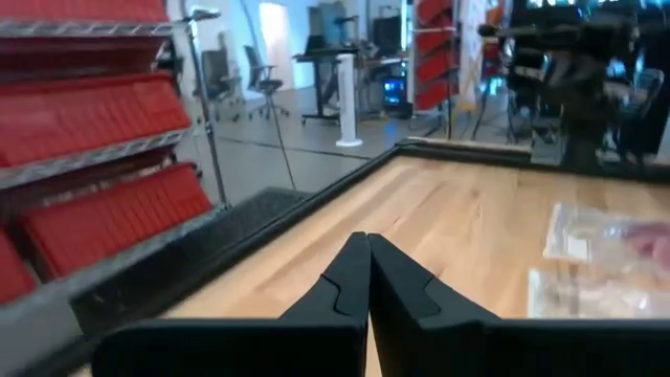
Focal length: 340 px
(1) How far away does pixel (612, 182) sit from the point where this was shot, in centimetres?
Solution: 59.1 cm
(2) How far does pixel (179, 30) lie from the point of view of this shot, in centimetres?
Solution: 111.2 cm
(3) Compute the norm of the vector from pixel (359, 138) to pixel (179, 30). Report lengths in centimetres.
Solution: 300.2 cm
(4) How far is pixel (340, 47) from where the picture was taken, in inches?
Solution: 166.5 in
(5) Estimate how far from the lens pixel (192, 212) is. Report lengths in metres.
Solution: 1.310 m
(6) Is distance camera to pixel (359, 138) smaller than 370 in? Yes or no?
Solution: yes
